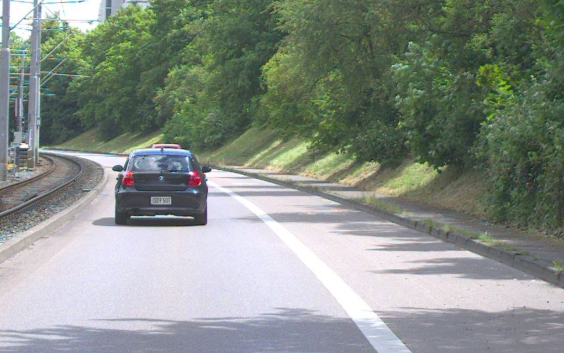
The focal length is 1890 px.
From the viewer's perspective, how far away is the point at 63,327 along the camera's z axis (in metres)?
15.6

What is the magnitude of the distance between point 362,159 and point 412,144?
14159 millimetres

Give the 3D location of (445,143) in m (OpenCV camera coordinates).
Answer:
(3.99, -0.79, 46.17)

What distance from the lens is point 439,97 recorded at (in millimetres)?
45438

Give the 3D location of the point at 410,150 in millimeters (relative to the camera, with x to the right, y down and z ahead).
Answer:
(3844, -761, 56898)

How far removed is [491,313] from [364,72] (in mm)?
39811

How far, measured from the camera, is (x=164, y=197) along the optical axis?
3360cm

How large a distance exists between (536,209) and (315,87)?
121ft

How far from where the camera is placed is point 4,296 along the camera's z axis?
60.6 feet

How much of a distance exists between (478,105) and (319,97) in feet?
95.4

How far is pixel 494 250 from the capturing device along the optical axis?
26.3m

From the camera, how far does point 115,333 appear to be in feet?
49.9

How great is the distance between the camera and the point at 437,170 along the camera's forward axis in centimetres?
5183

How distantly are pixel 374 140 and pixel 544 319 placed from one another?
4976 centimetres

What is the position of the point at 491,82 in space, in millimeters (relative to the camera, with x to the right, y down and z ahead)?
(4495, -2002, 40700)

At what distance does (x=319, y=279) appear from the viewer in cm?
2093

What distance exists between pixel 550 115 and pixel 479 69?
8681 mm

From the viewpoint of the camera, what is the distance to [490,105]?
38595mm
